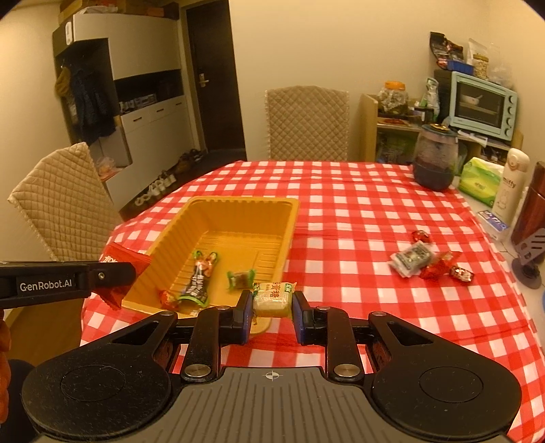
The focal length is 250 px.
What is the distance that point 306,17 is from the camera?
1045 millimetres

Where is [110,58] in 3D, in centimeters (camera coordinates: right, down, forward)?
(-143.7, -157.6, 150.7)

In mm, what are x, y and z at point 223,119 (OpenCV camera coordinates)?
(-634, -1541, 3093)

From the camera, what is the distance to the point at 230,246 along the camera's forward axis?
0.461m

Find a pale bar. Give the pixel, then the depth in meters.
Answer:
(273, 300), 0.135 meters

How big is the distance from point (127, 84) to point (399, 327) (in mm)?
2821

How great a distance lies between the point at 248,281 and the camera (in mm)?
369

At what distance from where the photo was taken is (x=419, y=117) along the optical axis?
39.49 inches

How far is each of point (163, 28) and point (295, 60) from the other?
7.113 ft

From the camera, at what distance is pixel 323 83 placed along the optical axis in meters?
1.268

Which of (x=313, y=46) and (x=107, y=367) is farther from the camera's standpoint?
(x=313, y=46)

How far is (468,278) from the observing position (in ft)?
1.050

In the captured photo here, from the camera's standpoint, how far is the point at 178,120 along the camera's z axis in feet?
9.112

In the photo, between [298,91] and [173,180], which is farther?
[173,180]

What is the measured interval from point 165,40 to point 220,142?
1.646 m

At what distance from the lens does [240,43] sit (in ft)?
3.966
